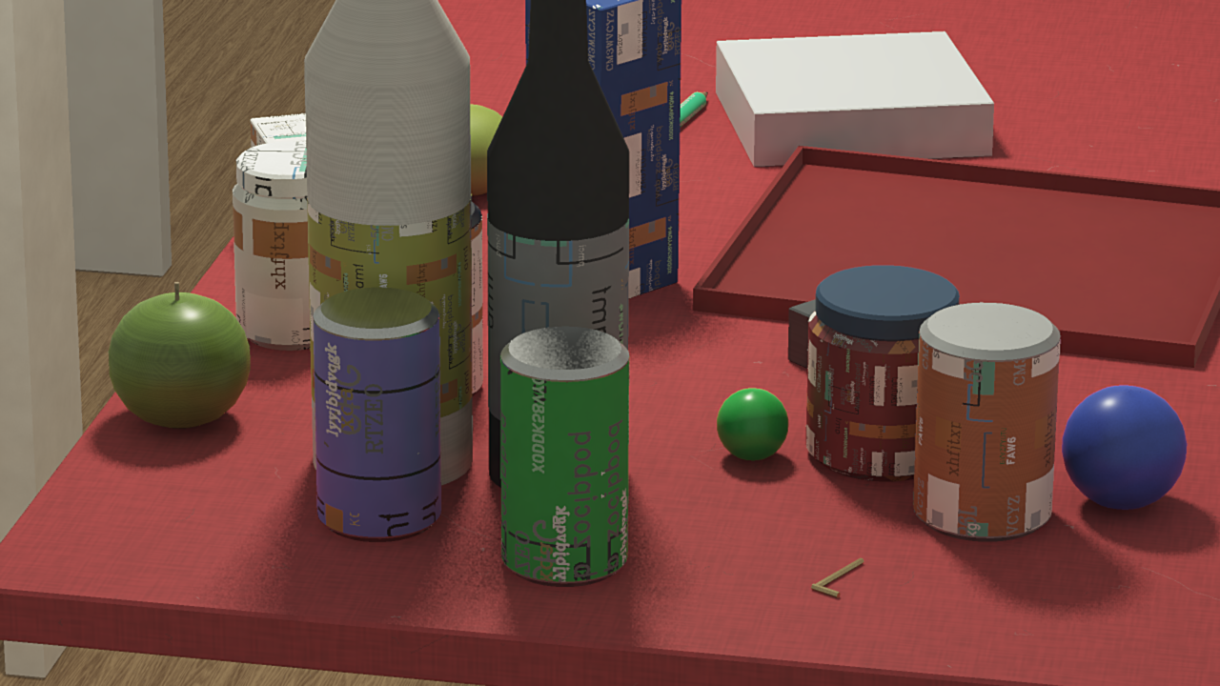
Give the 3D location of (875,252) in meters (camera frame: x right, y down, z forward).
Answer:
(0.164, -0.055, 2.703)

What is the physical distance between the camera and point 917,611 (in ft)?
7.368

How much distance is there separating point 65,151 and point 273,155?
1.433 metres

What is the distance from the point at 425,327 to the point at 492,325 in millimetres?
80

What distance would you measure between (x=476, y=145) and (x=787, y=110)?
21.5 centimetres

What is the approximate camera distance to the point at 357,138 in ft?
7.551

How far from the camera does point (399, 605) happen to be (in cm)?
224.9

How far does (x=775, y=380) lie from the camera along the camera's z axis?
8.281 ft

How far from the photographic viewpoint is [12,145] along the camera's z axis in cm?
381.6

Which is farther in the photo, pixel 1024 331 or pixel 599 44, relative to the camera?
pixel 599 44

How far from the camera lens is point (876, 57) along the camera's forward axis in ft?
9.647

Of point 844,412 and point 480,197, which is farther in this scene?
point 480,197

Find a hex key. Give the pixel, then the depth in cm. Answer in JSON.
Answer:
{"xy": [833, 577], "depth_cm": 227.7}

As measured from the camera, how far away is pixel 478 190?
278.2cm

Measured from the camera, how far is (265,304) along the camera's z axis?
8.355ft

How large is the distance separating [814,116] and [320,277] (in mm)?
583

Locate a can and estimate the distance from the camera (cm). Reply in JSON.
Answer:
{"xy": [564, 455], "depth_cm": 223.7}

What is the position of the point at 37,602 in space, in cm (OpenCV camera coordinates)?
(-29.5, 13.4, 226.1)

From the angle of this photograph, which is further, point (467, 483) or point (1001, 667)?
point (467, 483)
